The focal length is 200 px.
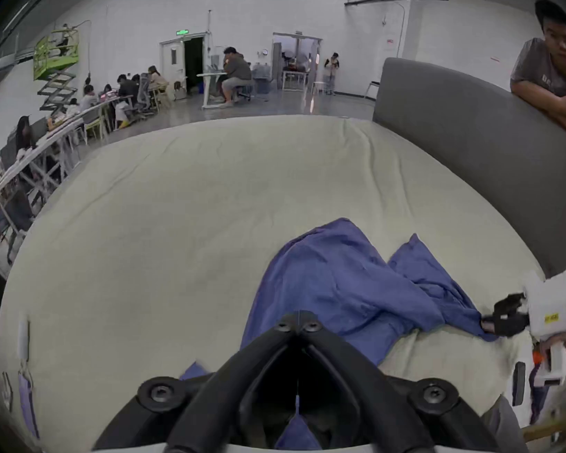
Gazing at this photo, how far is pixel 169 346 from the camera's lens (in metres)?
0.225

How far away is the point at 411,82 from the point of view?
77.0 cm

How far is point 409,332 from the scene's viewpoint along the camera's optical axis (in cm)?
23.9

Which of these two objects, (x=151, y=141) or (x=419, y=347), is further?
(x=151, y=141)

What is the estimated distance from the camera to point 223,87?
302.1 cm

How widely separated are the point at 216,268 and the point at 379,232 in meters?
0.339

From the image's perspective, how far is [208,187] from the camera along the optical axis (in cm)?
49.6

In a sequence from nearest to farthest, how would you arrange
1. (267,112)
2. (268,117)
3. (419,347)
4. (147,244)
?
(419,347)
(147,244)
(268,117)
(267,112)

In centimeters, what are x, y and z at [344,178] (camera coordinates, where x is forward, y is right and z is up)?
(55.2, 18.0, 14.3)

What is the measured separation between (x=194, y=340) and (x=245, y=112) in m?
3.717

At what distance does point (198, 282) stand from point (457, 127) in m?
1.150

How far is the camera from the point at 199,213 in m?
0.423

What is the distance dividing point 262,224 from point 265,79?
5.963m

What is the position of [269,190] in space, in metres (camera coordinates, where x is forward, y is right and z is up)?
(0.491, -0.035, 0.090)

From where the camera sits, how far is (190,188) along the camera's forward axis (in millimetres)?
490

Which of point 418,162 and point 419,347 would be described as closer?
point 419,347

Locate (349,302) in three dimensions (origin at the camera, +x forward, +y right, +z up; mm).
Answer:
(261, 95, -110)

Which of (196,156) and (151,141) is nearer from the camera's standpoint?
(196,156)

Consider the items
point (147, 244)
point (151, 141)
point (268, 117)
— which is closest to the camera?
point (147, 244)

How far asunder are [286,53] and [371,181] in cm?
699.0

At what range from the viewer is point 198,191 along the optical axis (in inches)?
18.99

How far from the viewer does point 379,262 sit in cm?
32.0

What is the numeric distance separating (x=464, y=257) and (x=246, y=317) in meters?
0.508
